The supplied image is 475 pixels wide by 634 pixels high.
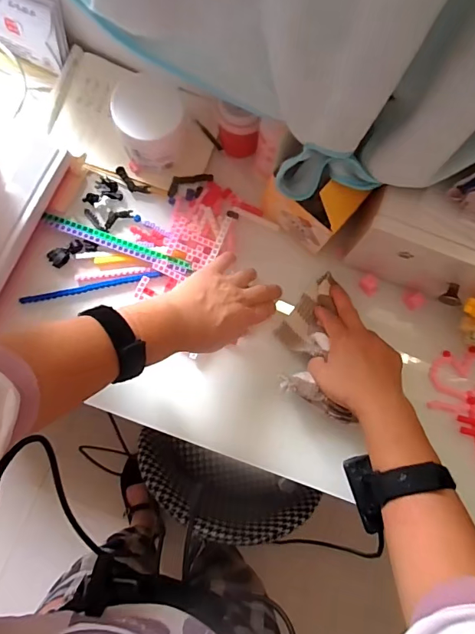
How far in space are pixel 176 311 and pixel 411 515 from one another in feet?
0.859

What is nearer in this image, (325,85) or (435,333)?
(325,85)

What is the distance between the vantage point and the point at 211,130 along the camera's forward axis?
561mm

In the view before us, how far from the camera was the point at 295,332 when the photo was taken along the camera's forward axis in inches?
19.82

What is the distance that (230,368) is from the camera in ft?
1.682

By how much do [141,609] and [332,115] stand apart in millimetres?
447

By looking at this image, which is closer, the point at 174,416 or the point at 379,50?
the point at 379,50

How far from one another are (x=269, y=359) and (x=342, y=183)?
0.689 feet

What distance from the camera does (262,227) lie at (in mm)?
540

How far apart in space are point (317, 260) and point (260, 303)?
0.108 metres

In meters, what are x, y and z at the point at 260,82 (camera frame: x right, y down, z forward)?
(0.021, -0.200, 0.382)

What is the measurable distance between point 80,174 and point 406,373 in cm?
46.0

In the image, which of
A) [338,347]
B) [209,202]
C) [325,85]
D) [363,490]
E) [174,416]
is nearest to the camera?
[325,85]

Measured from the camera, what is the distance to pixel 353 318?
0.480m

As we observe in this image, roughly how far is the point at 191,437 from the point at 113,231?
26.0 centimetres

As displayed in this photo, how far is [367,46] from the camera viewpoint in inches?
12.19

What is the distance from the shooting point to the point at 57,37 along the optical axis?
0.524m

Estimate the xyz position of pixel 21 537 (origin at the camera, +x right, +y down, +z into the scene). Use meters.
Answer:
(-0.564, 0.576, 1.125)

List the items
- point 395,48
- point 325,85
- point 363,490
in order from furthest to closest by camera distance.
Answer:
point 363,490, point 325,85, point 395,48

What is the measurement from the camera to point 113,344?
34.2 centimetres

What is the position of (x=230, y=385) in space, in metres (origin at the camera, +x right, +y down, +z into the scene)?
(-0.007, 0.083, 0.512)

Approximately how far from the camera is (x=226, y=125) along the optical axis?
49.7 cm
